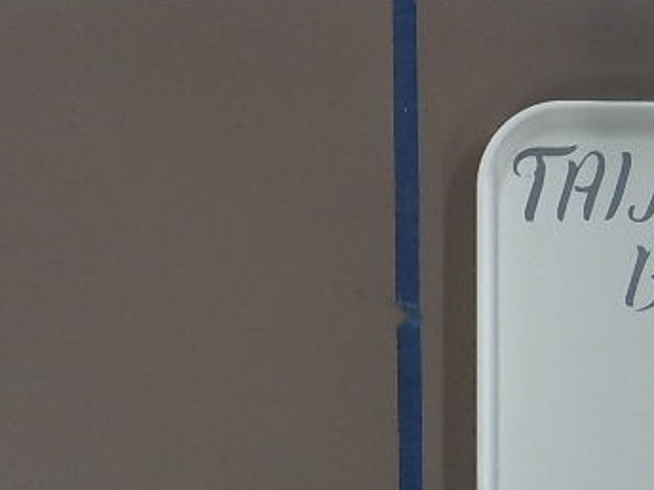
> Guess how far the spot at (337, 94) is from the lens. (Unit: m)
0.360
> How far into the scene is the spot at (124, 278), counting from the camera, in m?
0.359
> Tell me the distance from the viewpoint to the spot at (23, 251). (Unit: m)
0.357
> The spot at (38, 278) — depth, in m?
0.358
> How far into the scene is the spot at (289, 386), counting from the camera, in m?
0.362
